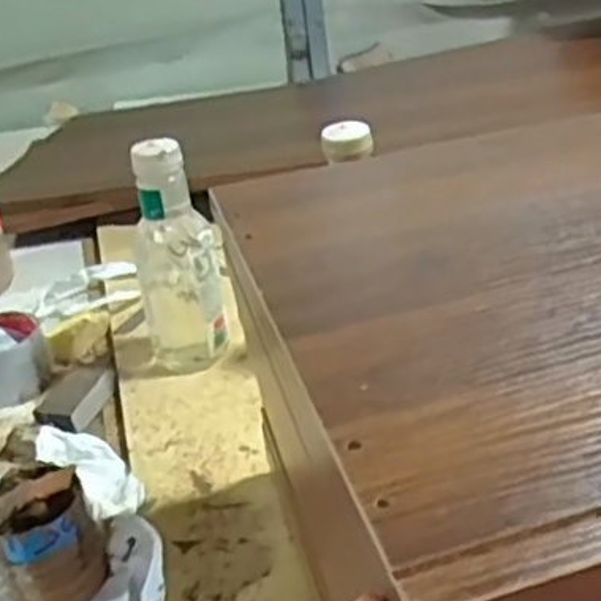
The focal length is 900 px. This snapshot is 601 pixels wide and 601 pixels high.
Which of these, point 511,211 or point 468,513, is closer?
point 468,513

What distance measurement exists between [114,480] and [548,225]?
42.1 cm

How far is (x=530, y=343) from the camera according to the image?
1.190 feet

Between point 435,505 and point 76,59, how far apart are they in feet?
4.314

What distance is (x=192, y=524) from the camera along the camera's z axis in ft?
2.139

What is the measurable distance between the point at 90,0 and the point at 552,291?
1185 mm

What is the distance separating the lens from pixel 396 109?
1.114m

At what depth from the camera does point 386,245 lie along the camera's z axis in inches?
17.88

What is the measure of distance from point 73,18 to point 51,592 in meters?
1.035

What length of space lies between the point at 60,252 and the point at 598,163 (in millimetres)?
750

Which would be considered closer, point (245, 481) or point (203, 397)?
point (245, 481)

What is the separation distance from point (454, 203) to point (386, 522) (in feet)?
0.795

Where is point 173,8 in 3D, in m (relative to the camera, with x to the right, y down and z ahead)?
(-0.202, -0.464, 1.434)

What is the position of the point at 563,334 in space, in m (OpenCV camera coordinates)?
(0.108, 0.014, 0.366)

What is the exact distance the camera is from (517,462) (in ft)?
0.988

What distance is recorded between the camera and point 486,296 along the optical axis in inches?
15.54

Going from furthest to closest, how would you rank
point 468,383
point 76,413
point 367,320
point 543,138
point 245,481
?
point 76,413
point 245,481
point 543,138
point 367,320
point 468,383

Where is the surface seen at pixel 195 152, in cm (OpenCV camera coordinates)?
(-12.7, -18.0, 110.4)

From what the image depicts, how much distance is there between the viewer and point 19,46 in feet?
4.666

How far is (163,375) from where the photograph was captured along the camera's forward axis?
81.0cm

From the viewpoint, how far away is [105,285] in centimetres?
98.9

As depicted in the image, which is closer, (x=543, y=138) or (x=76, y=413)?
(x=543, y=138)

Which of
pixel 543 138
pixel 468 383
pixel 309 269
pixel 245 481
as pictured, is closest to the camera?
pixel 468 383
